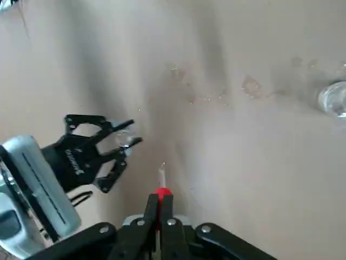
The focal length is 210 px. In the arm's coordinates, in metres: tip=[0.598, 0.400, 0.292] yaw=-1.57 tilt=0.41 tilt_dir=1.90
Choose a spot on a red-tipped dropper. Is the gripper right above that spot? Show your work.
Red-tipped dropper: pixel (162, 183)
Spot straight below the gripper: (225, 124)
Offset right in the image ≈ -0.144 m
Offset up in the image ≈ -0.158 m
Image right, in the arm's axes = (cos(yaw), sin(yaw)) = (cos(-1.57), sin(-1.57)) = (0.001, -1.000)
Image up, in the arm's axes = (-sin(yaw), cos(yaw)) = (1.000, 0.001)
Move = offset right · image right + offset up · image up = -0.144 · (0.001, -1.000) + (-0.158) · (1.000, 0.001) = (-0.158, 0.144) m
Goal = tip + move = (0.598, 0.400) + (-0.158, 0.144) = (0.440, 0.544) m
Length of the move = √((-0.158)² + 0.144²) = 0.214 m
Lined up (within 0.02 m)? 0.214 ≥ 0.02, so no
